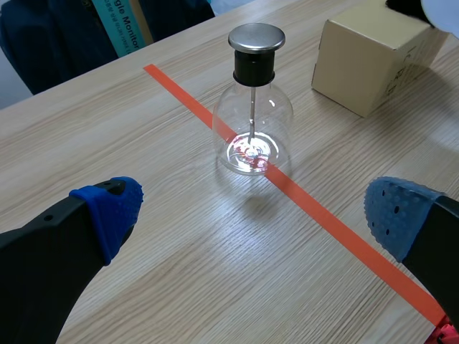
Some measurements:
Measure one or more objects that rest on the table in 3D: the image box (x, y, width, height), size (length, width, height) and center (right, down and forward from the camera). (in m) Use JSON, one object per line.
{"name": "clear glass bottle", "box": [213, 23, 80, 153], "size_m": [0.082, 0.055, 0.153], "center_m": [0.024, -0.060, 0.294]}

